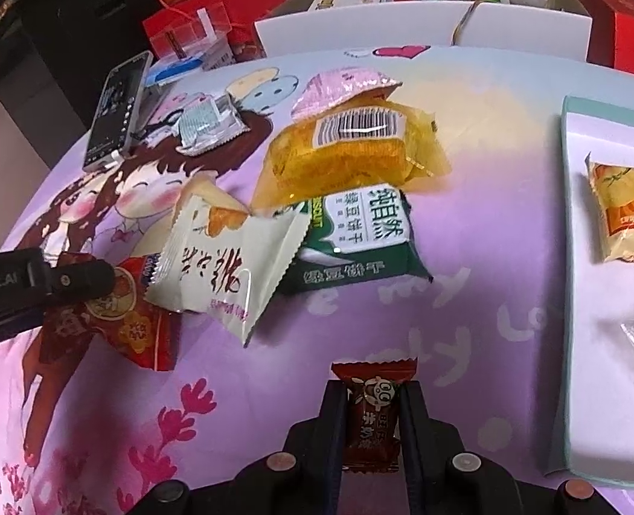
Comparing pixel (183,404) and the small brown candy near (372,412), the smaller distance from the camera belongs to the small brown candy near (372,412).
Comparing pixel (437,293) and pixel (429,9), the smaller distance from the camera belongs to pixel (437,293).
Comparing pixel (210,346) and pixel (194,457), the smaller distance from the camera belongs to pixel (194,457).
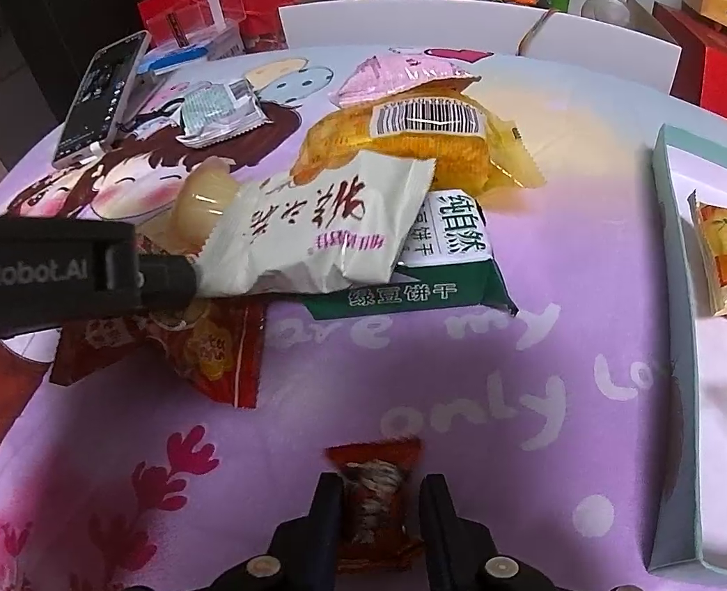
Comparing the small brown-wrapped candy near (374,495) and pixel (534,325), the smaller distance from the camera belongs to the small brown-wrapped candy near (374,495).
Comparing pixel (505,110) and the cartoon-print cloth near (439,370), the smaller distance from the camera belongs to the cartoon-print cloth near (439,370).
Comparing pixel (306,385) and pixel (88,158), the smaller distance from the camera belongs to pixel (306,385).
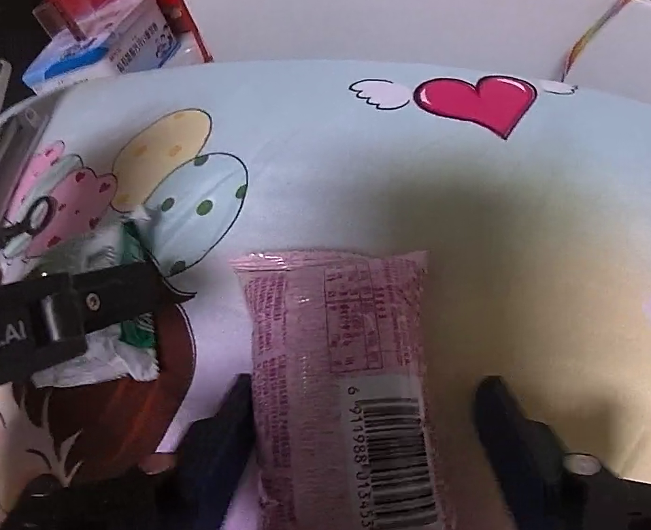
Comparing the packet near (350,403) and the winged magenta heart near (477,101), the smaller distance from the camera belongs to the packet.
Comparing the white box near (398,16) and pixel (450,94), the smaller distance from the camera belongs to pixel (450,94).
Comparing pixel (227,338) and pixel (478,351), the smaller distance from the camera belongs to pixel (478,351).
